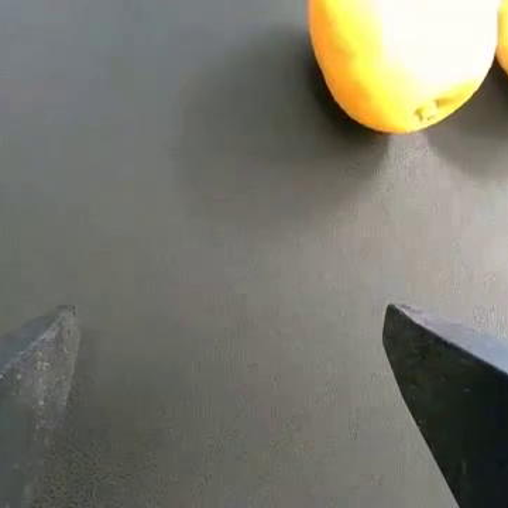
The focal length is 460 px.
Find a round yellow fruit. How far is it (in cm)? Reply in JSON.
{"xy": [404, 50], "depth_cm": 14.4}
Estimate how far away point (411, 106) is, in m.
0.151
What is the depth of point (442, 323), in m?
0.093
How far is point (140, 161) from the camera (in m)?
0.160
